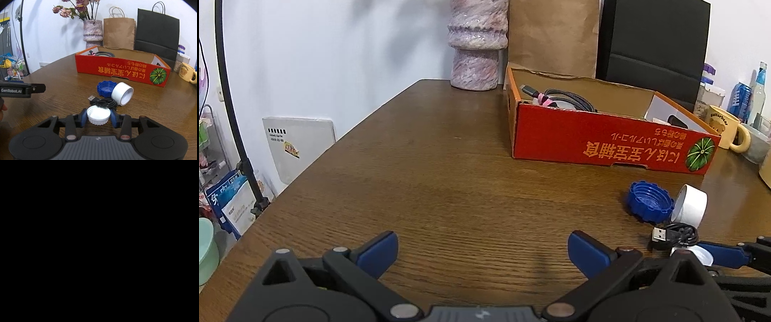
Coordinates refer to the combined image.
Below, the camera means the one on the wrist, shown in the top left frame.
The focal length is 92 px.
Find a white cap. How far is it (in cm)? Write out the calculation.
Location: (98, 115)
Edge pixels: (86, 113), (108, 118)
Apparent size = sqrt((108 - 86)^2 + (118 - 113)^2) = 23 px
Real size ≈ 3.2 cm
Distance from the camera = focal length * real size / apparent size = 92 * 3.2 / 23 = 12.8 cm
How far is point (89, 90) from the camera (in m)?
0.239
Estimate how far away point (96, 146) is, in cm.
4.8
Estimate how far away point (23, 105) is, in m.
0.180
